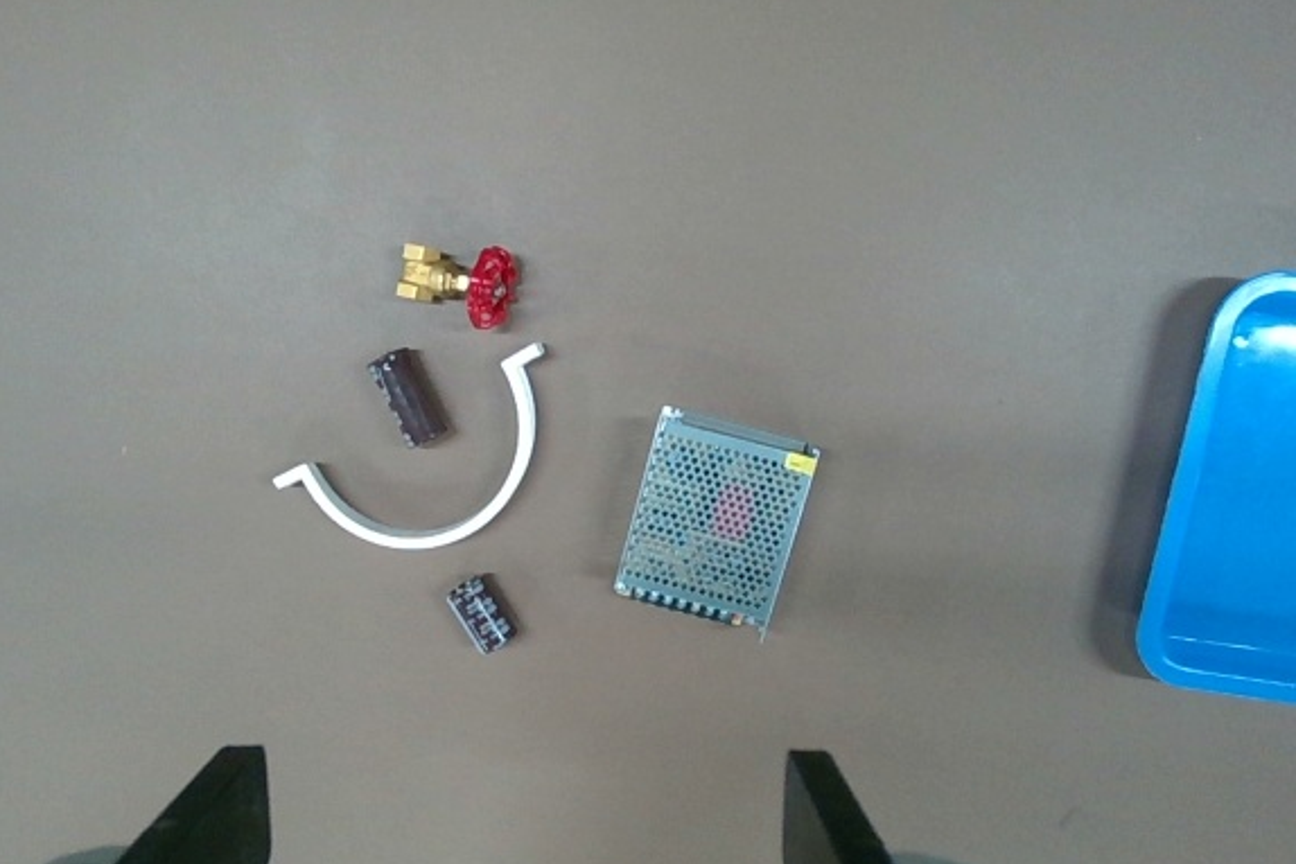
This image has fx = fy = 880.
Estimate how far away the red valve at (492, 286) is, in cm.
52.6
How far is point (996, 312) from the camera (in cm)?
55.6
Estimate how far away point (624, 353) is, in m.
0.574
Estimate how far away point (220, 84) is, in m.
0.560
